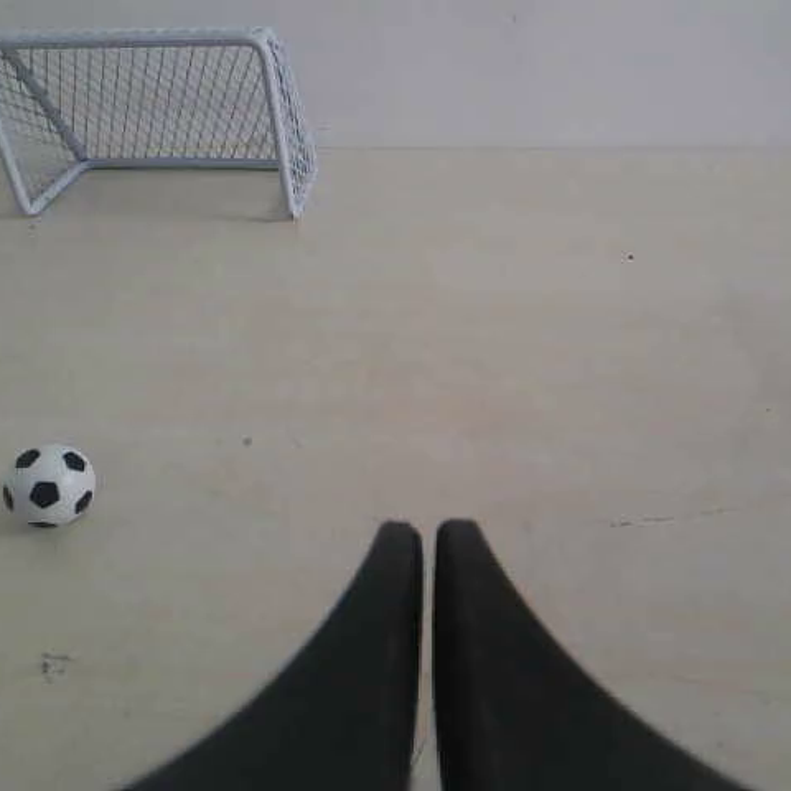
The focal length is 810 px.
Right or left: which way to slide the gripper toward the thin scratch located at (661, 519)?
Aligning the TCP with the thin scratch located at (661, 519) requires a shift to the right.
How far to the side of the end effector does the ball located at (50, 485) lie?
To line the gripper up with the ball located at (50, 485), it needs to move 15.3 cm to the left.
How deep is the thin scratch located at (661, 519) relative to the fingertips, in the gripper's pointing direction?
Measured along the approach axis, the fingertips are short of the thin scratch located at (661, 519) by 19.5 cm.
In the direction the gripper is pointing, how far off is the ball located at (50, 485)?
The forward distance from the fingertips along the tool axis to the ball located at (50, 485) is 19.3 cm.
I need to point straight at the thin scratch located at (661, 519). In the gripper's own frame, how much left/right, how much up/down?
To center the thin scratch located at (661, 519) on the tool axis, the gripper moves 9.8 cm to the right and 11.0 cm down.
